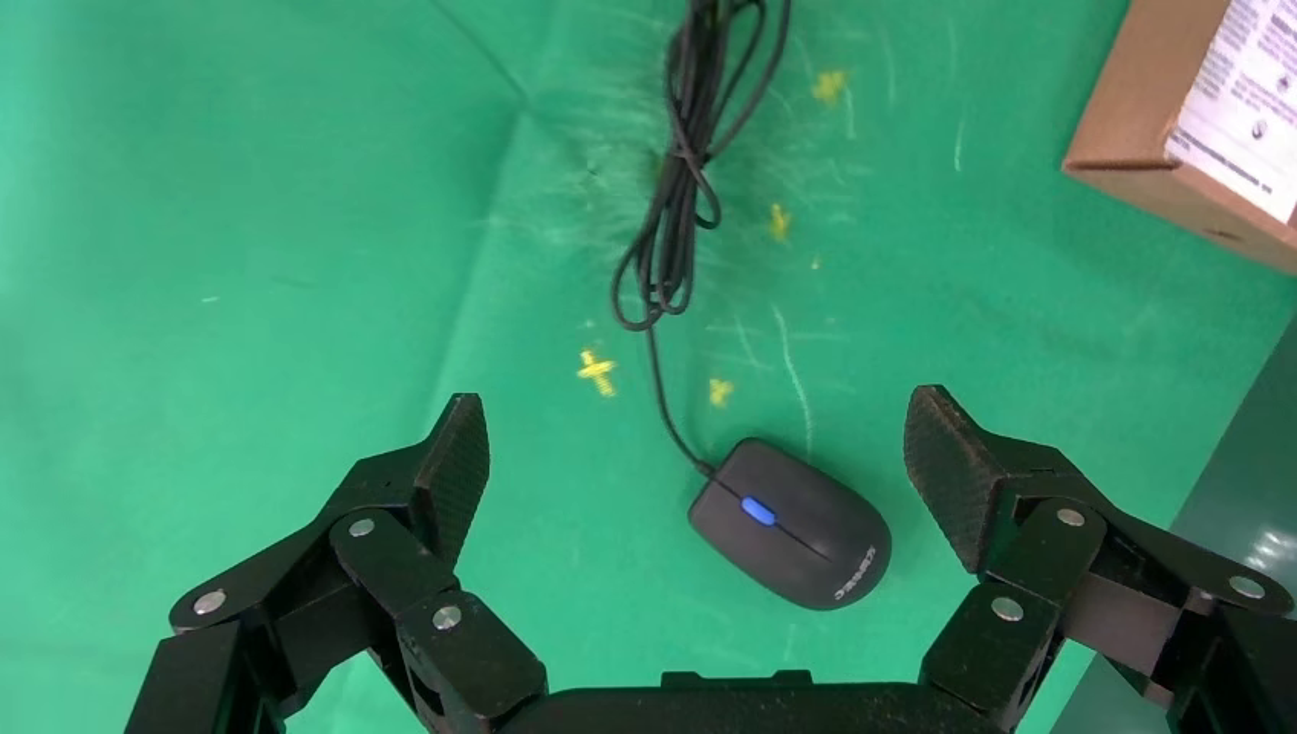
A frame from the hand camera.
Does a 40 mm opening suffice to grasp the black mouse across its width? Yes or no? No.
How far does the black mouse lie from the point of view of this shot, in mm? 301
